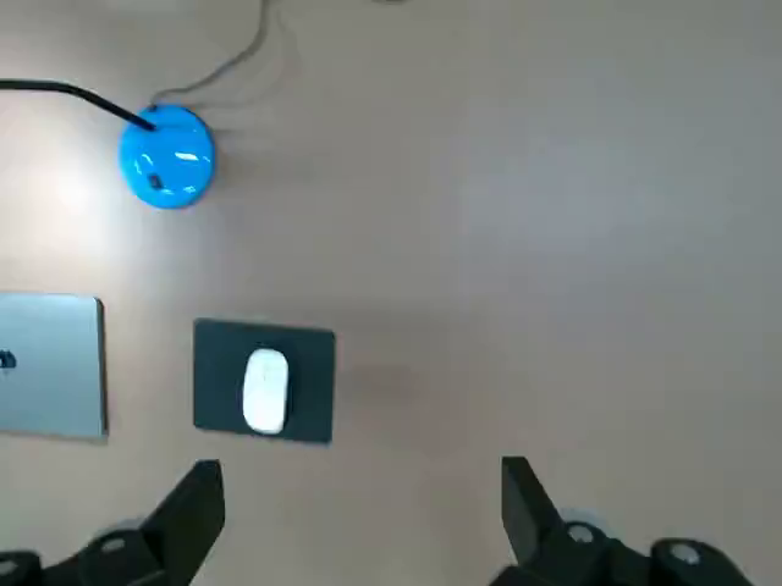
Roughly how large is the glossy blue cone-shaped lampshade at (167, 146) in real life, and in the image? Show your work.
Real span: about 13.6 cm
Opposite edges: (167, 105), (167, 208)
Apparent span = 208 - 105 = 103 px
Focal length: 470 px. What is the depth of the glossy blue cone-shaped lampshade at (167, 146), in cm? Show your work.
Depth = focal length * real span / apparent span = 470 * 13.6 / 103 = 62.1 cm
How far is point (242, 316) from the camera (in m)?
0.657
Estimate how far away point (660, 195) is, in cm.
55.7
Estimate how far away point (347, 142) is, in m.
0.609
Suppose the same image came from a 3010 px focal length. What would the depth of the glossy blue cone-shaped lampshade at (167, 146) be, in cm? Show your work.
Depth = focal length * real span / apparent span = 3010 * 13.6 / 103 = 397.4 cm
